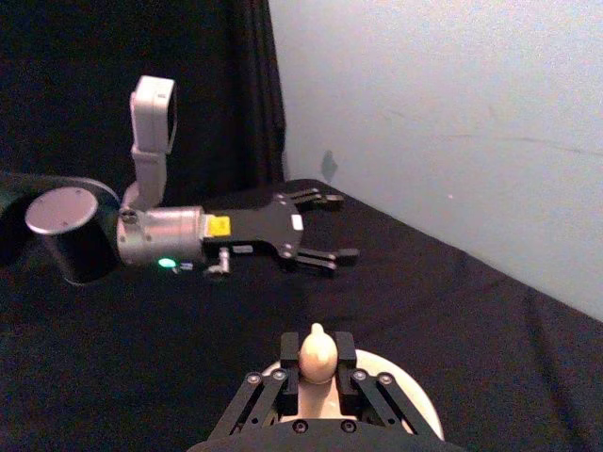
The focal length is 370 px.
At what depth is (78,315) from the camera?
0.454m

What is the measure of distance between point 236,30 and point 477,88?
0.629m

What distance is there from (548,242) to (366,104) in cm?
37.3

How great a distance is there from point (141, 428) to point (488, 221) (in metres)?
0.471

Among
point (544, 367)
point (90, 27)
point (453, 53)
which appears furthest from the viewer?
point (90, 27)

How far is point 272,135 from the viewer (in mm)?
976

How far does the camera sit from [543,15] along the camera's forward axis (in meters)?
0.379

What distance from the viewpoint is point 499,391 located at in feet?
1.085

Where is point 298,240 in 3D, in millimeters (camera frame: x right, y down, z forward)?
(-1, 14, 353)

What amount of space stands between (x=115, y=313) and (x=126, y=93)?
1.900 feet

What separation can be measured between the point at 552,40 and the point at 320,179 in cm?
55.2

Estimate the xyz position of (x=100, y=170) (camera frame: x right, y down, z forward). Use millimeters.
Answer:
(-468, -131, 867)

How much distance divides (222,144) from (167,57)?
237 mm

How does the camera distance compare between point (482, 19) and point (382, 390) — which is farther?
point (482, 19)

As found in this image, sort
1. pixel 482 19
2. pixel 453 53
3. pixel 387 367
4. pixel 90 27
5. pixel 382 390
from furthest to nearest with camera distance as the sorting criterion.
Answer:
pixel 90 27
pixel 453 53
pixel 482 19
pixel 387 367
pixel 382 390

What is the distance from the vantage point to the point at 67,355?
15.43 inches

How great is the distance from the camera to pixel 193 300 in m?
0.477

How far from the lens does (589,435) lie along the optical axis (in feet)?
0.955

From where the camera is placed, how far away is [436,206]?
58.1 centimetres

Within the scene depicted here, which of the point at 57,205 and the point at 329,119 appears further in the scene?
the point at 329,119

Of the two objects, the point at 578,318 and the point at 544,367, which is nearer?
the point at 544,367

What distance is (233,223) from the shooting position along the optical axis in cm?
36.5

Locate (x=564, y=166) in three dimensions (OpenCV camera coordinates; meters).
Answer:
(0.288, -0.065, 0.399)
